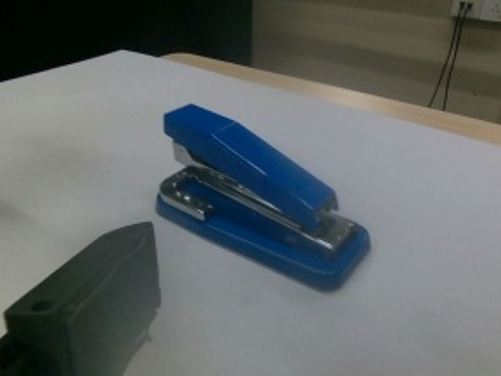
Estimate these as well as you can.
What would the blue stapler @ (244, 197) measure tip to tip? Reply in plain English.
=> At its longest, the blue stapler @ (244, 197) measures roughly 12.9 cm.
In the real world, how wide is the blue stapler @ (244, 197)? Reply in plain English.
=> Edge to edge, the blue stapler @ (244, 197) spans 5.8 cm.
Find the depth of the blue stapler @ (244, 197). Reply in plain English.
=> Relative to the camera, the blue stapler @ (244, 197) sits at a depth of 22.1 cm.
